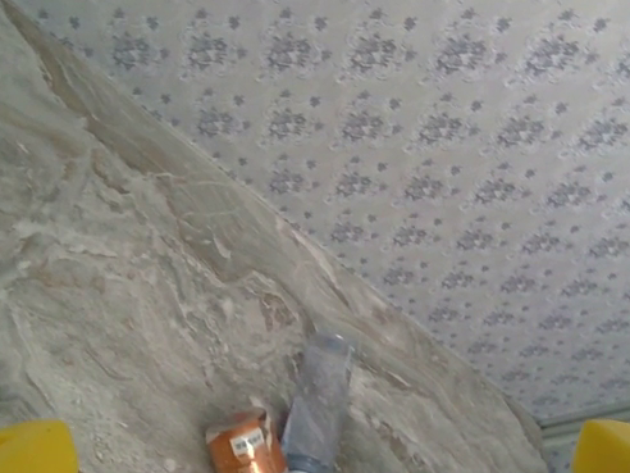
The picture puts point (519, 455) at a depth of 0.855 m.
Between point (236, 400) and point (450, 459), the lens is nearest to point (236, 400).
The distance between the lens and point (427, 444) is 0.680 m.
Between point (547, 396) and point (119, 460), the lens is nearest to point (119, 460).
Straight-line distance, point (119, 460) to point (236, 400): 0.129 m.
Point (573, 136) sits 0.552 m from the camera.
